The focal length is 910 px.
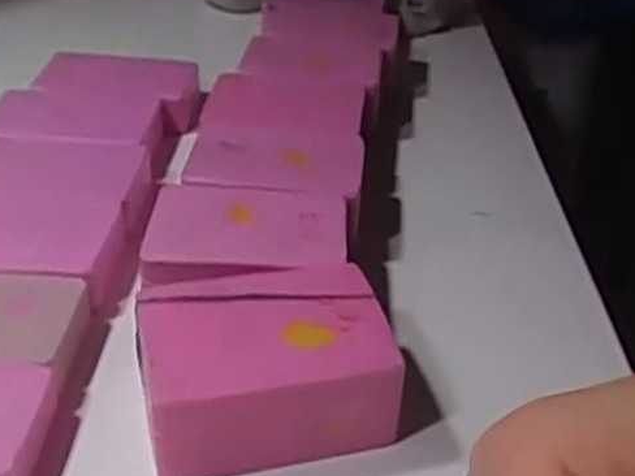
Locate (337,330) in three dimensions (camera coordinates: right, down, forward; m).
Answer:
(0.006, 0.028, 0.277)

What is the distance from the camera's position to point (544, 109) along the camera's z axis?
732 millimetres

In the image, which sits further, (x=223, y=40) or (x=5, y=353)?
(x=223, y=40)

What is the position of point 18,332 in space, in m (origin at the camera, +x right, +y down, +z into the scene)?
(-0.094, 0.030, 0.297)

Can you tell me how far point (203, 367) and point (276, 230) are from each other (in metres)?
0.074

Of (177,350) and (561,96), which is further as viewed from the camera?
(561,96)

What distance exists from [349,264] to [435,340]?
0.054 m

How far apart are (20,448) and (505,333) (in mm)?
171

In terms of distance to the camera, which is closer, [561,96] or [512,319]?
[512,319]

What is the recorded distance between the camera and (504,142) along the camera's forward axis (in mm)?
445

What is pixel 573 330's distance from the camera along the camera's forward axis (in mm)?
332

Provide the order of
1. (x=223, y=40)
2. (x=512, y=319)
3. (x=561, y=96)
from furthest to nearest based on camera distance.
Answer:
(x=561, y=96) > (x=223, y=40) > (x=512, y=319)

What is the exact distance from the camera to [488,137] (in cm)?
45.4

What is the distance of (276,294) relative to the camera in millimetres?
289

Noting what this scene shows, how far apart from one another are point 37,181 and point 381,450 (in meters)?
0.182

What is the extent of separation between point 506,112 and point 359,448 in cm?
24.8

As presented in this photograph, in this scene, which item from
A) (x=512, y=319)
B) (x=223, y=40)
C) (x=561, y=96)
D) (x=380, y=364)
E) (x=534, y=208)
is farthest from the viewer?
(x=561, y=96)

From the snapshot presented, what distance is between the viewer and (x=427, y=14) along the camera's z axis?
529 mm

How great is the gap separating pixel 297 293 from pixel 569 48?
1.537 ft

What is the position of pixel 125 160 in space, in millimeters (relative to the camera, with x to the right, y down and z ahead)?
(-79, -32, 385)

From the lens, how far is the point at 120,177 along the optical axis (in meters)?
0.373

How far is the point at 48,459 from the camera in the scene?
0.268 metres

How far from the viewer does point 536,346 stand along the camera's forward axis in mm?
326
